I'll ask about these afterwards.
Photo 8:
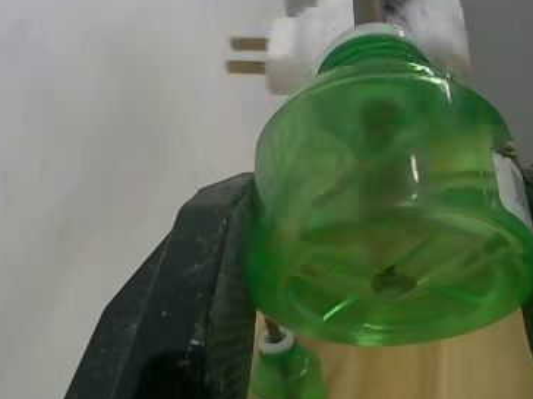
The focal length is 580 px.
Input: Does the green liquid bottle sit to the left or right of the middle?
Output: right
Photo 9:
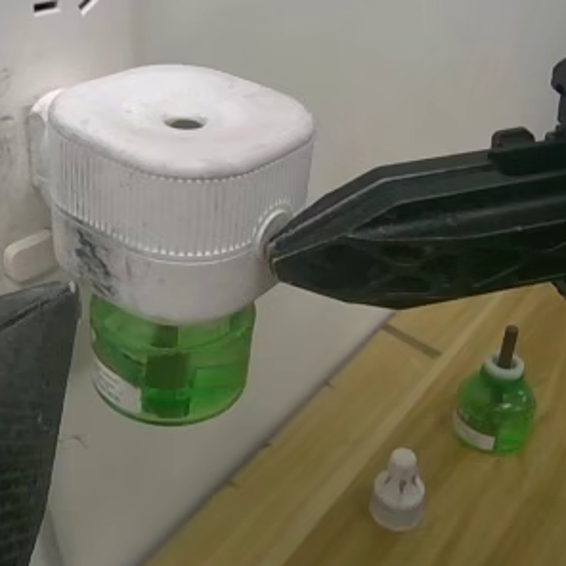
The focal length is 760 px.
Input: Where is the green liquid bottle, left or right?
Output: left
